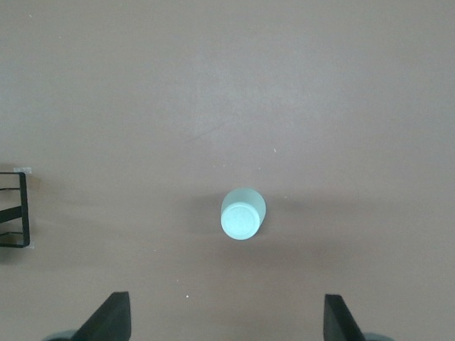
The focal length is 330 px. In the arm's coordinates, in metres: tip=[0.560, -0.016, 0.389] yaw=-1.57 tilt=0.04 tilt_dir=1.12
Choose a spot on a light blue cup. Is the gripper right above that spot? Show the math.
Light blue cup: pixel (243, 206)
Going straight down, the gripper lands at: (251, 200)
Gap right in the image ~ -0.011 m
Gap up in the image ~ -0.005 m
Image right, in the arm's axes = (cos(yaw), sin(yaw)) = (cos(-1.57), sin(-1.57)) = (0.001, -1.000)
Image up, in the arm's axes = (-sin(yaw), cos(yaw)) = (1.000, 0.001)
Move = gap right * image right + gap up * image up = -0.011 * (0.001, -1.000) + (-0.005) * (1.000, 0.001) = (-0.005, 0.011) m
Goal = tip + move = (0.560, -0.016) + (-0.005, 0.011) = (0.555, -0.005) m
Distance to move = sqrt((-0.005)**2 + 0.011**2) = 0.012 m
Lined up (within 0.02 m)? 0.012 < 0.02, so yes
